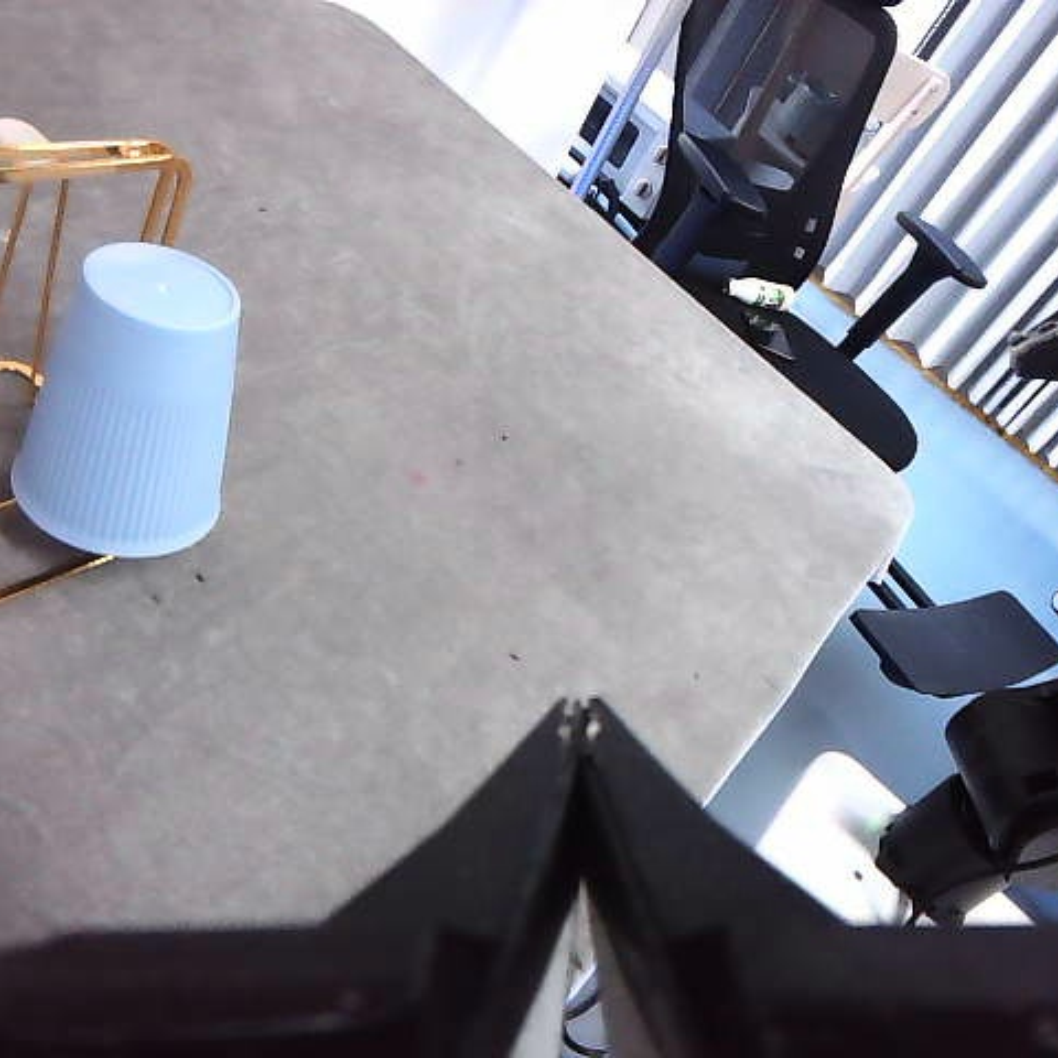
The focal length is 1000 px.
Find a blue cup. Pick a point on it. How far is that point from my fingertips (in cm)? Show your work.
Where the fingertips would meet: at (586, 771), depth ≈ 12.3 cm
Blue cup: at (117, 468), depth ≈ 38.6 cm
Forward = object depth - fingertip depth = 38.6 - 12.3 = 26.3 cm
Right of the fingertips ≈ -17.8 cm
Down from the fingertips ≈ -5.4 cm
Straight-line distance = √(forward² + right² + down²) = √(26.3² + (-17.8)² + (-5.4)²) = 32.2 cm
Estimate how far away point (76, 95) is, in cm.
69.1
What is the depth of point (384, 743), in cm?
46.5
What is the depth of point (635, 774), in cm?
10.5
